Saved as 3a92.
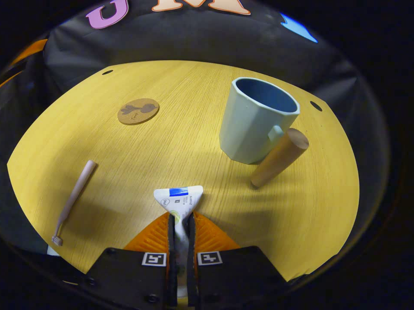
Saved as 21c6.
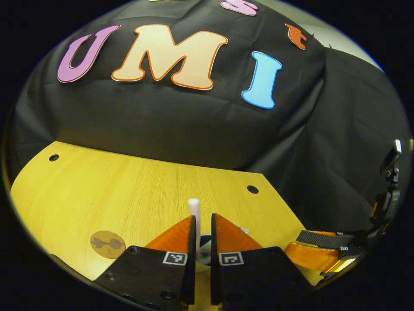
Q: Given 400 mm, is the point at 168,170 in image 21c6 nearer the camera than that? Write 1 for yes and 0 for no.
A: 0
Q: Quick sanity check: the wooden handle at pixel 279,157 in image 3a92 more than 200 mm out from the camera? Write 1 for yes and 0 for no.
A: 0
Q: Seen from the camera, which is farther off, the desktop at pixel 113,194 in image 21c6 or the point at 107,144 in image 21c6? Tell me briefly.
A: The point at 107,144 in image 21c6, it's more distant.
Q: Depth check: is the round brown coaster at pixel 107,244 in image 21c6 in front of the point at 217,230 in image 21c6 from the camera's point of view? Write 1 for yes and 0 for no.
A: 0
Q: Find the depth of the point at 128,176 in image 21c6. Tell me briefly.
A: It's roughly 419 mm from the lens.
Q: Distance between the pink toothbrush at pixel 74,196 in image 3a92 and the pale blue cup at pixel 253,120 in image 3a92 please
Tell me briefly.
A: Close to 266 mm.
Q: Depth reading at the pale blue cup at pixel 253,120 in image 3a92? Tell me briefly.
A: Close to 131 mm.
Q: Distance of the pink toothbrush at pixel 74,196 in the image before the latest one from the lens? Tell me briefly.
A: The depth is 126 mm.
